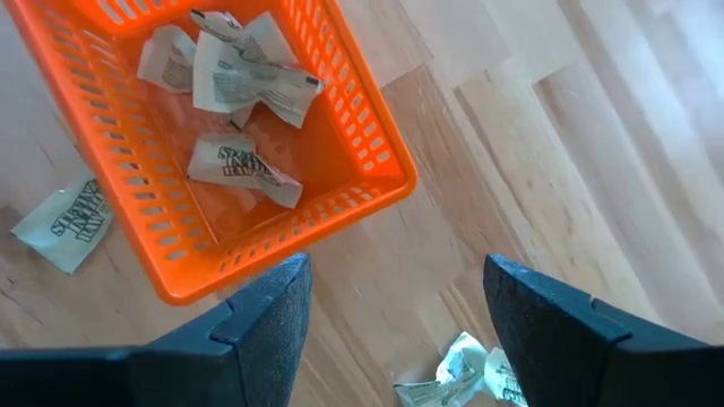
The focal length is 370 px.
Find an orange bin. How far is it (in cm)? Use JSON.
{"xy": [209, 232], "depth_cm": 19.6}
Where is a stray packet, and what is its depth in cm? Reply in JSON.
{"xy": [63, 227], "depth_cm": 18.4}
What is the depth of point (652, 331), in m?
0.062
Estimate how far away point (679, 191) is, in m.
0.241
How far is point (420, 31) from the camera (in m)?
0.217
